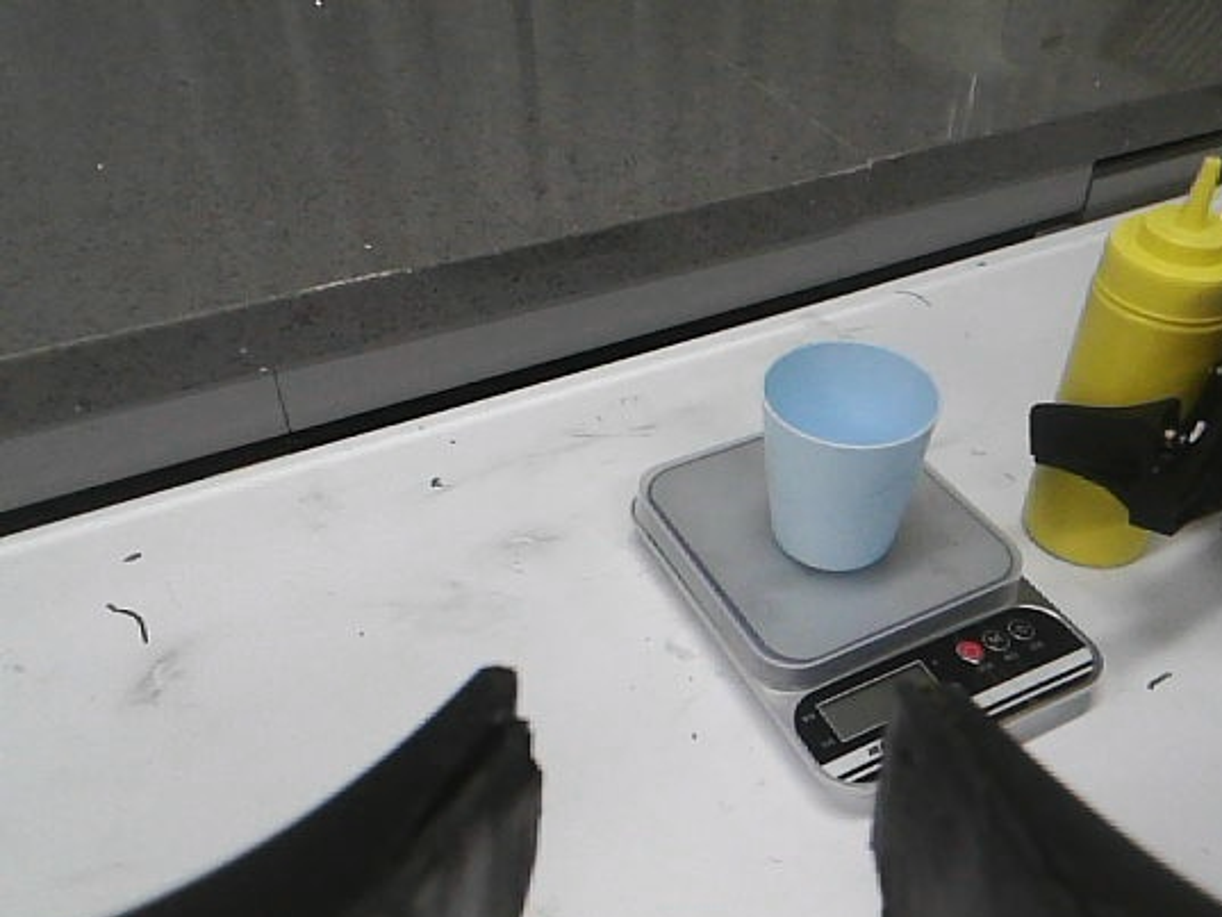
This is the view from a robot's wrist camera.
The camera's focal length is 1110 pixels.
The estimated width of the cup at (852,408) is 0.07 m.
